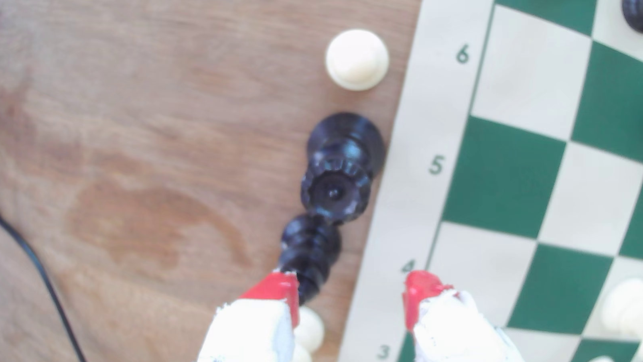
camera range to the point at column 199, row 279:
18.1cm.
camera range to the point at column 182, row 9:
15.2cm.
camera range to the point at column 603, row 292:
16.5cm.
